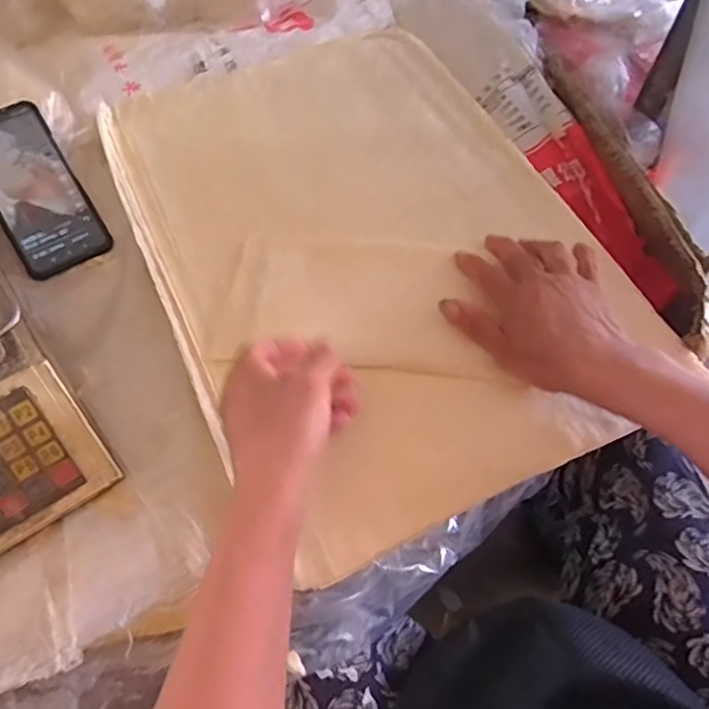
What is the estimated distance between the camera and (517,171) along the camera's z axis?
0.542 meters

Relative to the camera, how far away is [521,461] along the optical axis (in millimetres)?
414

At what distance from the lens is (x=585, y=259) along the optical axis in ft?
1.537

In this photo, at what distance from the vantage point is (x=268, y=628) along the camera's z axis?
0.293m

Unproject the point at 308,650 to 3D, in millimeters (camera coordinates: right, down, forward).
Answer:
(-35, 223, 451)

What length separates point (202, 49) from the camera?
638mm

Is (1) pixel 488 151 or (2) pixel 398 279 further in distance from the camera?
(1) pixel 488 151

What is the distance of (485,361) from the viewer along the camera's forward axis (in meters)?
0.441

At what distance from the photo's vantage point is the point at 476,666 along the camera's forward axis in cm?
45.5

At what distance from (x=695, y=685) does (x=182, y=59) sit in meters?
0.721

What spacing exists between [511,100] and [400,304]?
267mm

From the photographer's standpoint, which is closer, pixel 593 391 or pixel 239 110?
pixel 593 391

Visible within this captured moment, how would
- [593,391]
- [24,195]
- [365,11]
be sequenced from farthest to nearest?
[365,11] → [24,195] → [593,391]

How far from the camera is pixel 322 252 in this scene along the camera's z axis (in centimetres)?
49.9

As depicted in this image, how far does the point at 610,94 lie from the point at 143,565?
57.1 cm

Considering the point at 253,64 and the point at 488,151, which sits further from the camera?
the point at 253,64

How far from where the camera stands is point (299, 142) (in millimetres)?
563

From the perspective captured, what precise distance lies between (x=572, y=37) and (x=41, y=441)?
0.630 metres

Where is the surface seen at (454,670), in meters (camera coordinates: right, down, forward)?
(0.076, 0.240, 0.457)

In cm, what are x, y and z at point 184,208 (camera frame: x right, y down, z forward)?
(-14.7, -12.6, 52.6)

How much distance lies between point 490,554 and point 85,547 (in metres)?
0.644

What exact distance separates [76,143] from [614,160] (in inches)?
19.13

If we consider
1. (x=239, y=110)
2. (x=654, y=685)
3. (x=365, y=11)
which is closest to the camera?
(x=654, y=685)
